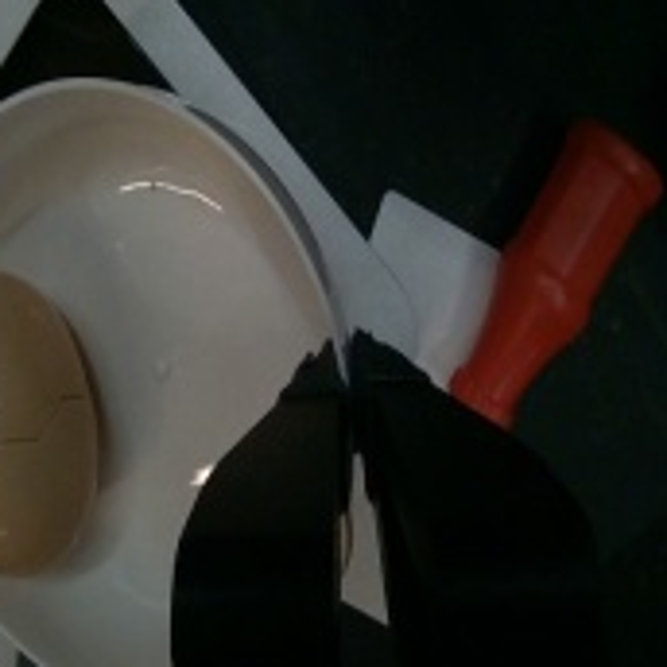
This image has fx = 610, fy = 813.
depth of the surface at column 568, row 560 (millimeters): 74
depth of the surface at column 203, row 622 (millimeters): 72
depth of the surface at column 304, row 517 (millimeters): 80
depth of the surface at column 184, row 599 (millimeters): 72
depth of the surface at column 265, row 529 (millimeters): 78
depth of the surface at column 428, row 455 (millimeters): 91
